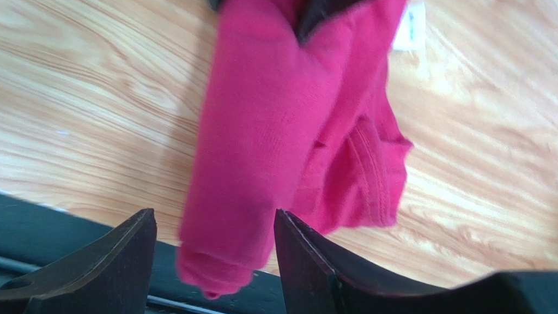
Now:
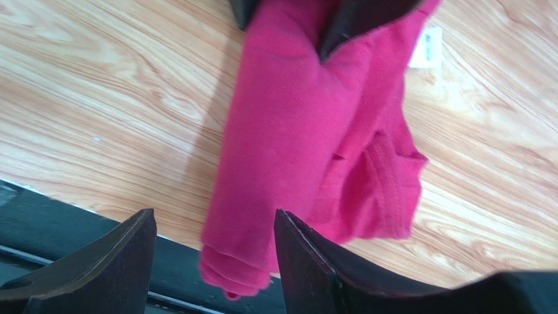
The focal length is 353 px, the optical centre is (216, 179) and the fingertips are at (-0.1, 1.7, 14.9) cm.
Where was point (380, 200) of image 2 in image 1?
[364, 188]
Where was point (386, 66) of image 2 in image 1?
[368, 48]
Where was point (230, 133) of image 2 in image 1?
[206, 123]
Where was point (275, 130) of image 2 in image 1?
[253, 118]
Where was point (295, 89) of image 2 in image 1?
[273, 74]
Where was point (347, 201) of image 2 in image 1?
[331, 190]
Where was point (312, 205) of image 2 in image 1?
[294, 195]
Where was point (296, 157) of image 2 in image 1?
[275, 146]
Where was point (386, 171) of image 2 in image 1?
[370, 158]
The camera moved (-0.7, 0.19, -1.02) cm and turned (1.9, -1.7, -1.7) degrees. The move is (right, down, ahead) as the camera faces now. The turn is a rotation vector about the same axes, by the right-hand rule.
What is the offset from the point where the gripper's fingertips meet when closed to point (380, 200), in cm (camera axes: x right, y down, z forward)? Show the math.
Match in image 1: (364, 188)
Lens distortion: small
Without the rotation = (364, 188) rotated by (-1.9, 1.7, 1.7) degrees = (376, 205)
Disparity in y = 205 − 200 = 5 px, too small to triangulate
Depth ≈ 22.7 cm
Right of the camera = (x − centre x) × depth / focal length = (380 − 216) × 22.7 / 353 = 10.5 cm
Down from the camera = (y − centre y) × depth / focal length = (200 − 179) × 22.7 / 353 = 1.4 cm
Offset = (right, down, depth) − fingertips = (10.5, 1.4, 22.7) − (-0.1, 1.7, 14.9) = (10.6, -0.3, 7.8) cm
Between the fingers? no
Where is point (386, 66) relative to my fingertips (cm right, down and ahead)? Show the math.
Match in image 1: (368, 48)
Lens distortion: small
Without the rotation = (368, 48) rotated by (-1.9, 1.7, 1.7) degrees = (382, 64)
Disparity in x = 382 − 386 = -4 px, too small to triangulate
Depth ≈ 21.7 cm
Right of the camera ≈ 10.6 cm
Down from the camera ≈ -7.0 cm
Offset = (right, down, depth) − fingertips = (10.6, -7.0, 21.7) − (-0.1, 1.7, 14.9) = (10.7, -8.7, 6.8) cm
Between the fingers? no
